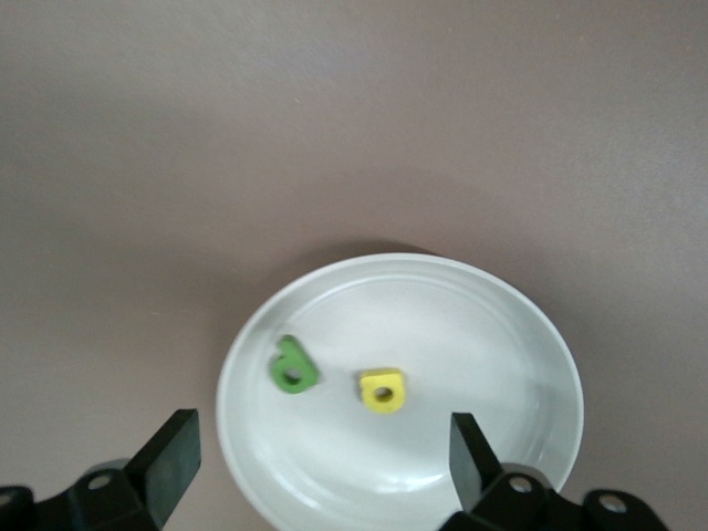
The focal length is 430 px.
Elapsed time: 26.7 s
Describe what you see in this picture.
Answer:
Two black gripper fingers are near a round white plate that holds a small green piece and a small yellow piece on a plain greyish-brown surface.
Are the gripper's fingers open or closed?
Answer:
They are open.
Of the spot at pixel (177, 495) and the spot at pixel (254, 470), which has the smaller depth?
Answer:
Of the spot at pixel (177, 495) and the spot at pixel (254, 470), the camera is closer to the spot at pixel (177, 495).
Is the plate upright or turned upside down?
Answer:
The plate is sitting upright, with its inner surface facing up.
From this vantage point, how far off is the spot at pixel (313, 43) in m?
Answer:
Looking through the camera, the spot at pixel (313, 43) is about 0.21 meters away.
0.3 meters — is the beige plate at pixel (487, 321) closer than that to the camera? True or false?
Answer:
true
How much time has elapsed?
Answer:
26.7 s
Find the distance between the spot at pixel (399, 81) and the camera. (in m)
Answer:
The depth at the spot at pixel (399, 81) is 0.21 meters.
